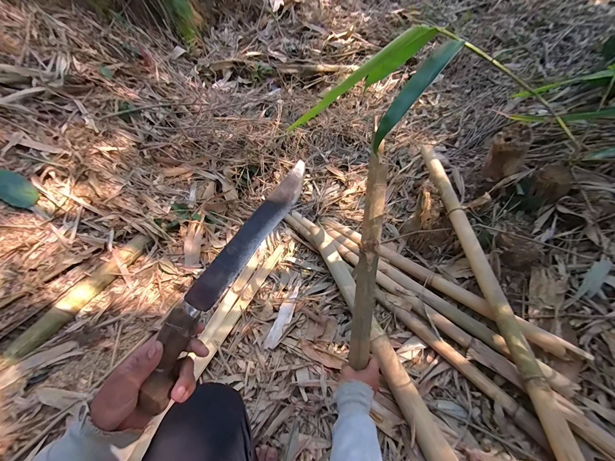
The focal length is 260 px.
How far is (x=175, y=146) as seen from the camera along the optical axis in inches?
55.13

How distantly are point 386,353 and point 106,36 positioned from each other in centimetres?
230.3

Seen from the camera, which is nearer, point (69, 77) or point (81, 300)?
point (81, 300)

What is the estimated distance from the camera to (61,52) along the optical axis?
1.317 m

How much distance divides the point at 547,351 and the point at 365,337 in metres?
0.566

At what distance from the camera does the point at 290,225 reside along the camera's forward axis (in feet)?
4.210

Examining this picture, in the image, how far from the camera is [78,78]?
4.393 ft

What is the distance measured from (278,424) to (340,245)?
662 mm

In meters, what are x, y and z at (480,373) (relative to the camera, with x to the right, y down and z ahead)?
(0.481, 0.398, 0.734)

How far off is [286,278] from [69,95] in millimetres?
1361

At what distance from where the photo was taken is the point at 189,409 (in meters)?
0.368

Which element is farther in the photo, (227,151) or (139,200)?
(227,151)

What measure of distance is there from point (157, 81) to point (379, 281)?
1774 mm

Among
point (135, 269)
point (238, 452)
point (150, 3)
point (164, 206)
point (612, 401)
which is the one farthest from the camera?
point (150, 3)

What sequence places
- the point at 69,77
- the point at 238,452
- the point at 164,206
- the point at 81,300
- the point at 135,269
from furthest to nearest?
the point at 69,77
the point at 164,206
the point at 135,269
the point at 81,300
the point at 238,452

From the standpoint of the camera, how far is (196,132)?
1.451 metres

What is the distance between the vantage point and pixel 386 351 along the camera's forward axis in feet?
2.464

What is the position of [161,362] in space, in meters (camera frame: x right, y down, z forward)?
(-0.172, 0.156, 0.311)

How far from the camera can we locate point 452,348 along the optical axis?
2.536 ft

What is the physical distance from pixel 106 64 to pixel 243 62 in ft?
3.306

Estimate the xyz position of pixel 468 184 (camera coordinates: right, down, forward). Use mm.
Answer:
(718, -207, 1177)

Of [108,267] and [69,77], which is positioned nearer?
[108,267]

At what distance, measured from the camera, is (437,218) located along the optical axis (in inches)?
39.89
